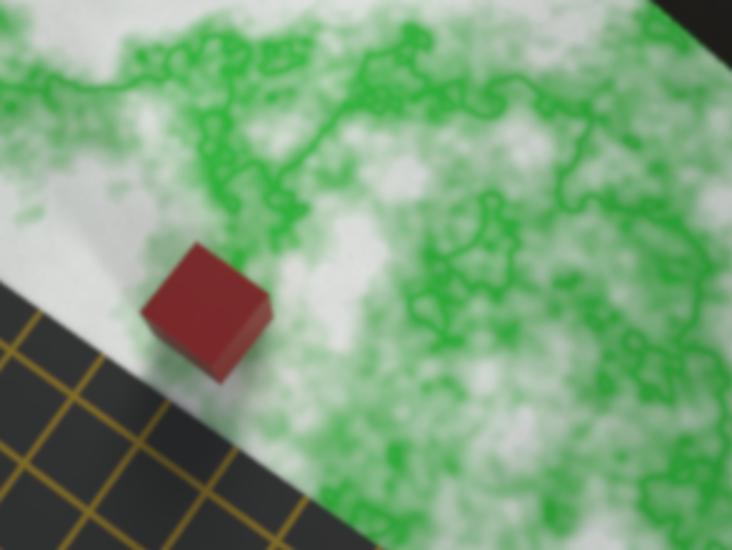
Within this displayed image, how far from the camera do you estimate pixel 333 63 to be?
276mm

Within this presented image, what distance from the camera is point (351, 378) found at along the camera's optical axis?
0.25 m

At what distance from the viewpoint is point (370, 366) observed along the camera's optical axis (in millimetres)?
253

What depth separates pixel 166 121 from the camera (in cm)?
27.0

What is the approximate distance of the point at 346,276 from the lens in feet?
0.85

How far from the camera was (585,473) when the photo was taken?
0.25 meters

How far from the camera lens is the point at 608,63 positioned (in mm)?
277

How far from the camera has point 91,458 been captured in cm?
24.3

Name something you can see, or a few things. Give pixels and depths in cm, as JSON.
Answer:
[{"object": "block", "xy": [208, 313], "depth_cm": 23.3}]

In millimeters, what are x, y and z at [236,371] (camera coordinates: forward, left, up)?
(251, 31, -23)
